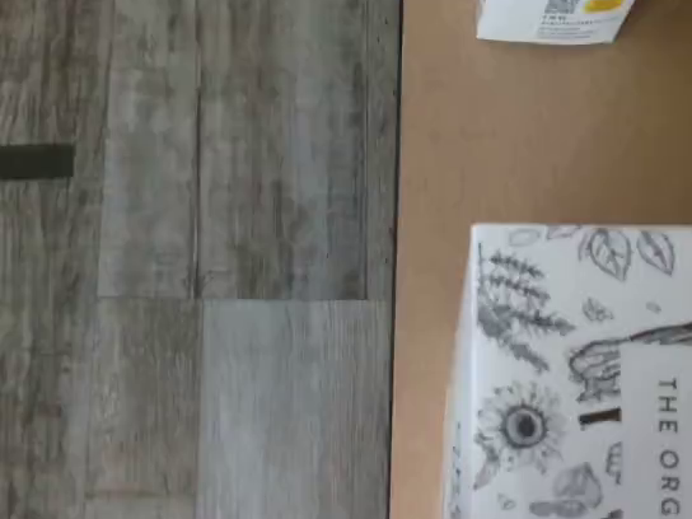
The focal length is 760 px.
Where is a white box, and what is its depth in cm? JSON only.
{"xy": [518, 18], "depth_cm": 30.4}
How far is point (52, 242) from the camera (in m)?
0.39
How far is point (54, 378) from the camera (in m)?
0.38
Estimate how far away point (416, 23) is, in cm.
33.1
